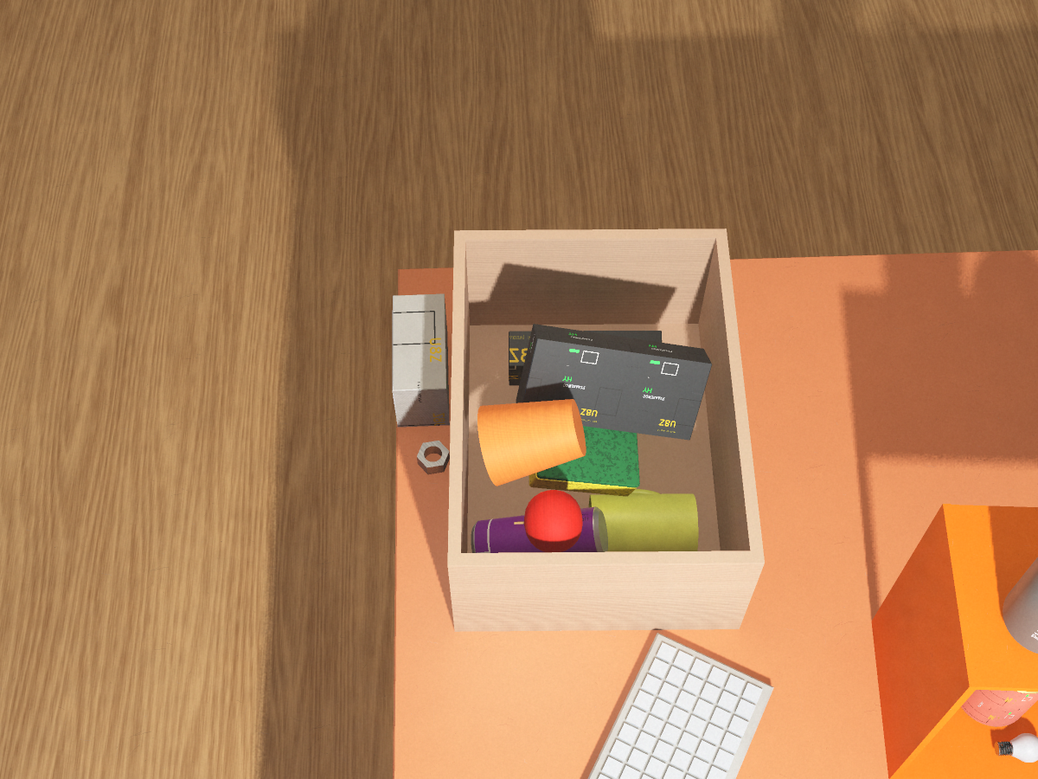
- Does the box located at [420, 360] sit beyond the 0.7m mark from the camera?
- yes
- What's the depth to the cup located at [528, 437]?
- 1.30m
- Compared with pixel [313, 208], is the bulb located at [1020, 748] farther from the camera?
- no
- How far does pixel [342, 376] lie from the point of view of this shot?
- 2.38m
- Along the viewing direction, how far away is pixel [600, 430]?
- 1.40m
